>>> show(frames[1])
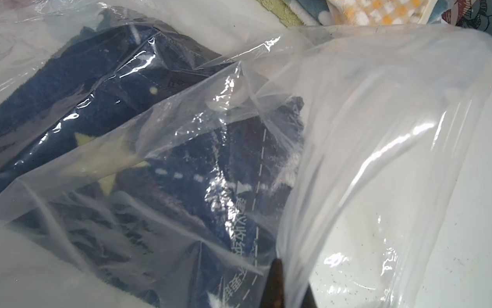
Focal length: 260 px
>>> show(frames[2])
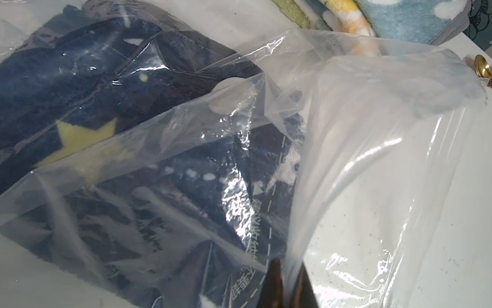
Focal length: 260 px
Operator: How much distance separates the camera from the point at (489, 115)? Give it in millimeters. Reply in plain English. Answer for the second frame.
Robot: The camera is separated from the point at (489, 115) by 375 mm.
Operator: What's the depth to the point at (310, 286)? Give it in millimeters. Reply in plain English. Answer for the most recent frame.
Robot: Looking through the camera, the point at (310, 286) is about 82 mm away.
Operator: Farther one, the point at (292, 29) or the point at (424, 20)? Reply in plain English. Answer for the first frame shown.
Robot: Comparing the point at (424, 20) and the point at (292, 29), the more distant object is the point at (292, 29).
